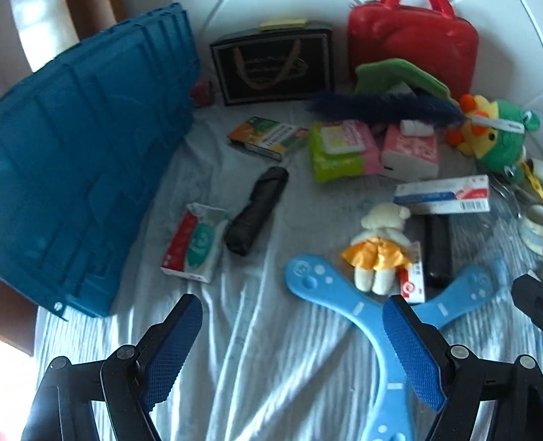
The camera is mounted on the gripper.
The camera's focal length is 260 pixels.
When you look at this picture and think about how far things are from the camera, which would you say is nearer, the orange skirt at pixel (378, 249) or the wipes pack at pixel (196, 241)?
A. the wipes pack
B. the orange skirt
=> B
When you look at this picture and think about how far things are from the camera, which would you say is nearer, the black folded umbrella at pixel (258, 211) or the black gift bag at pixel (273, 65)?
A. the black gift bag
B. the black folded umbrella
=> B
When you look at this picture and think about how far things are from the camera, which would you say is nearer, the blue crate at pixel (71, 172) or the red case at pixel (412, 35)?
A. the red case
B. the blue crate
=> B
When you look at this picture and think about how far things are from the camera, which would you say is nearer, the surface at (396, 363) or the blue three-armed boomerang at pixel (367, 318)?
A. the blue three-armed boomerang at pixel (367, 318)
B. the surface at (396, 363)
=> B
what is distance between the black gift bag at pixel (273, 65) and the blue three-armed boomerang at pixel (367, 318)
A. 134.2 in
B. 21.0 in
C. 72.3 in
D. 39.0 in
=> B
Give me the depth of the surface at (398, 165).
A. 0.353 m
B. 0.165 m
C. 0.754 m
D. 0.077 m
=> A
